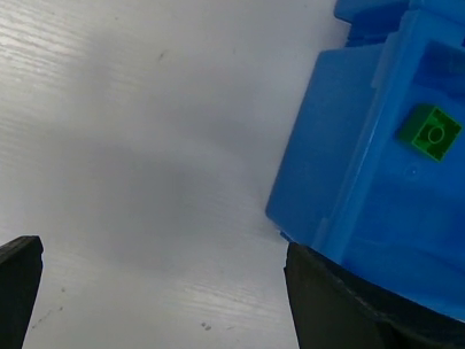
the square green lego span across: 3.9 centimetres
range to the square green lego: 33.0 centimetres
